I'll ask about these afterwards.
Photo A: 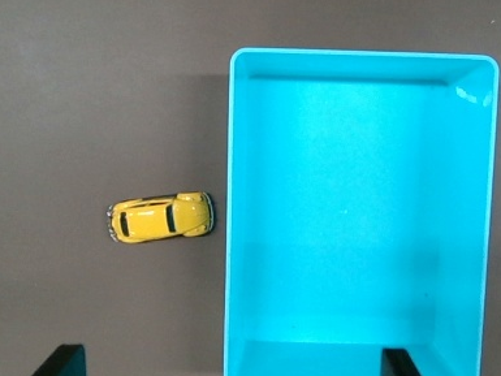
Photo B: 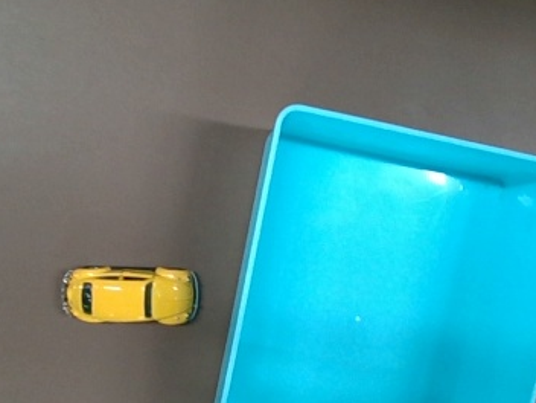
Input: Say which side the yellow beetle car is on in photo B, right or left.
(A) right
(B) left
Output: B
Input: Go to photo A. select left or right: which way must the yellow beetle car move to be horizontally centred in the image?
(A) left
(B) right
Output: B
